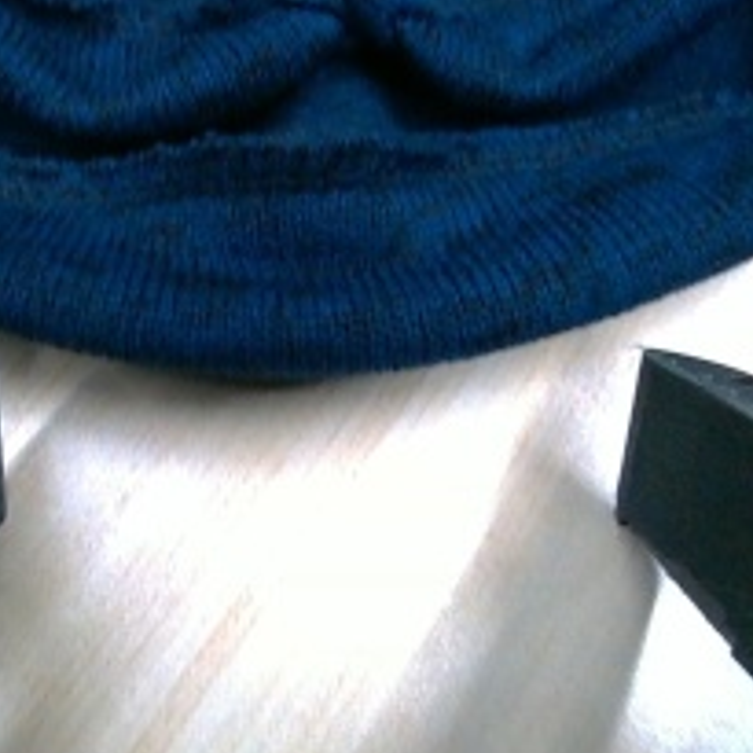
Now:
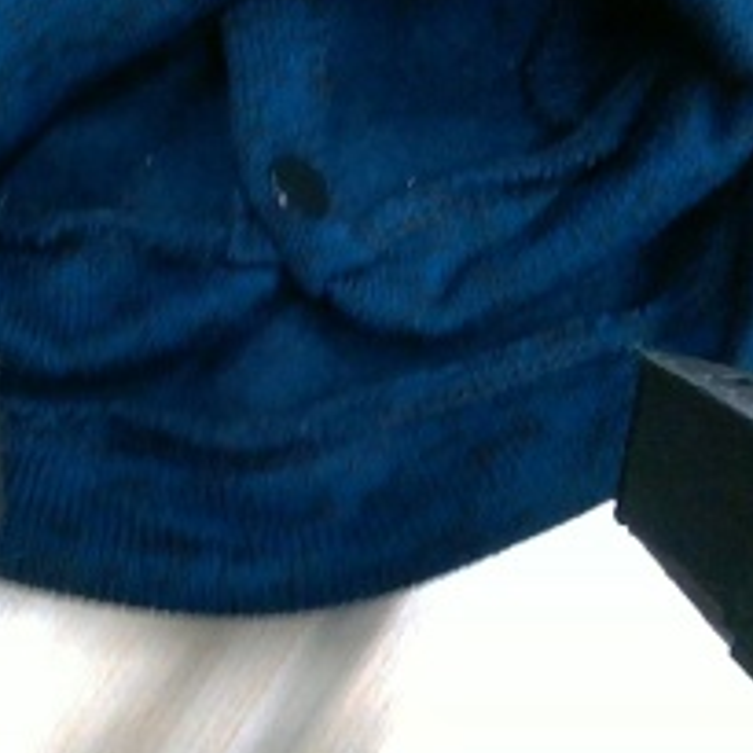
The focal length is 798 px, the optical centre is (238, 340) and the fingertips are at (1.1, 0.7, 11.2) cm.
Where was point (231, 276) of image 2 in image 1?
[286, 14]
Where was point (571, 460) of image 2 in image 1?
[706, 197]
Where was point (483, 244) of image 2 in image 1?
[572, 17]
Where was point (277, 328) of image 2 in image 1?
[339, 87]
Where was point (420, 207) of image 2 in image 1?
out of view
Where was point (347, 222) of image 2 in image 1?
out of view
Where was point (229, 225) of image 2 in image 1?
out of view
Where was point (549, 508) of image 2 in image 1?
[689, 243]
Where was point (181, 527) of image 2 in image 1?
[226, 269]
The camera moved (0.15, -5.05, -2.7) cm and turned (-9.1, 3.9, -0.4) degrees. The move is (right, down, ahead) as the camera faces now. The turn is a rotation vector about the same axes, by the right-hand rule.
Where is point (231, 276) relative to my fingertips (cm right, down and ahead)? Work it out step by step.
In image 1: (286, 14)
Lens distortion: small
Corrected for the turn = (286, 14) rotated by (9.1, -3.9, 0.4) degrees = (236, -145)
Parallax in y = -145 - 276 = -421 px
Pixels from centre = -145 - 340 = -485 px
Depth = (focal length * move down - pixels from centre * move ahead) / parallax = (798 * (-5.05) - (-485) * (-2.7)) / (-421) = (-4029.9 - 1309.5) / (-421) = -5339.4 / (-421) = 12.7 cm
Right of the camera = (x - centre x) * depth / focal length = (231 - 238) * 12.7 / 798 = -0.1 cm
Down from the camera = (y - centre y) * depth / focal length = (276 - 340) * 12.7 / 798 = -1.0 cm
From the fingertips = (right, down, depth) - fingertips = (-0.1, -1.0, 12.7) - (1.1, 0.7, 11.2) = (-1.2, -1.7, 1.5) cm
If I closed now, would that point be between the fingertips? no
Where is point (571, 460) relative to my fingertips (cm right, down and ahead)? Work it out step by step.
In image 1: (706, 197)
Lens distortion: small
Corrected for the turn = (706, 197) rotated by (9.1, -3.9, 0.4) degrees = (654, 72)
Parallax in y = 72 - 460 = -388 px
Pixels from centre = 72 - 340 = -268 px
Depth = (focal length * move down - pixels from centre * move ahead) / parallax = (798 * (-5.05) - (-268) * (-2.7)) / (-388) = (-4029.9 - 723.6) / (-388) = -4753.5 / (-388) = 12.3 cm
Right of the camera = (x - centre x) * depth / focal length = (571 - 238) * 12.3 / 798 = 5.1 cm
Down from the camera = (y - centre y) * depth / focal length = (460 - 340) * 12.3 / 798 = 1.8 cm
From the fingertips = (right, down, depth) - fingertips = (5.1, 1.8, 12.3) - (1.1, 0.7, 11.2) = (4.0, 1.1, 1.1) cm
If I closed now, would that point be between the fingertips? maybe
